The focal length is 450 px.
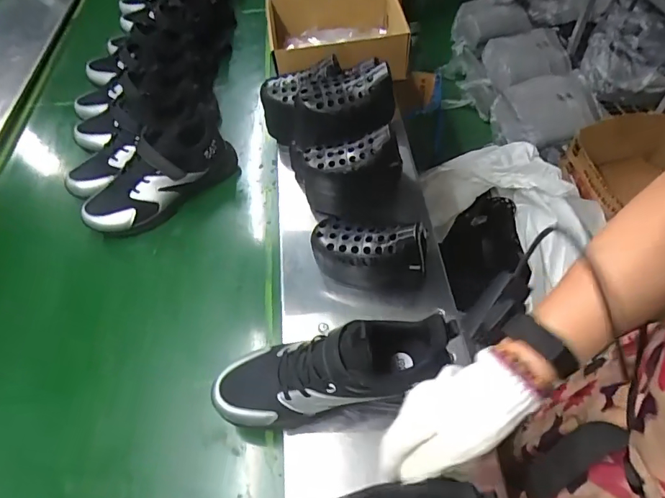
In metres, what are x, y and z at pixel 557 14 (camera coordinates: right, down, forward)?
(0.834, -0.871, 1.659)

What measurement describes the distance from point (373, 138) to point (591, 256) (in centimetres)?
32.5

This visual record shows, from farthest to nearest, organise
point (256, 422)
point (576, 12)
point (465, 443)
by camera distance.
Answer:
1. point (576, 12)
2. point (256, 422)
3. point (465, 443)

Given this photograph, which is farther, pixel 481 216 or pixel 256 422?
pixel 481 216

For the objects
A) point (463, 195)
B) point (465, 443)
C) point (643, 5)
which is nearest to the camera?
point (465, 443)

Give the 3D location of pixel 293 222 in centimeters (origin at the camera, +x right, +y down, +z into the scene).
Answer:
(-13.9, -9.6, 158.5)

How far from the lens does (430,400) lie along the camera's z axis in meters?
0.382

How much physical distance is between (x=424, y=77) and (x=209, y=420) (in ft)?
3.587

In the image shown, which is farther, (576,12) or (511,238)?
(576,12)

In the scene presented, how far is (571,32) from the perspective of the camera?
1.591 meters

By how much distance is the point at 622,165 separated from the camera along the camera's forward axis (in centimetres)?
114.3

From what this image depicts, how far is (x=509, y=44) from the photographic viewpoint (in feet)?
5.570

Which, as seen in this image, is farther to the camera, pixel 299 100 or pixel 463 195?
pixel 463 195

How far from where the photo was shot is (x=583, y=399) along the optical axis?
43.5 cm

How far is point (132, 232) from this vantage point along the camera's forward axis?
0.758m

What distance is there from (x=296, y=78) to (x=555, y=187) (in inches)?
24.07

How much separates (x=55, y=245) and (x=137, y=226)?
16.1cm

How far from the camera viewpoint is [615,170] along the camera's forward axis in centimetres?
114.7

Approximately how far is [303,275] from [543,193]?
0.624m

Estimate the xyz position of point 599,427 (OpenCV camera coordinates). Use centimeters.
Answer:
(22.5, 15.0, 37.7)

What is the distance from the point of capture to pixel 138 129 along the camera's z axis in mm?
770

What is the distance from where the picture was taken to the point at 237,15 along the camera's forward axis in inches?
45.39

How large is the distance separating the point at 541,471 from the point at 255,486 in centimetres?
30.8
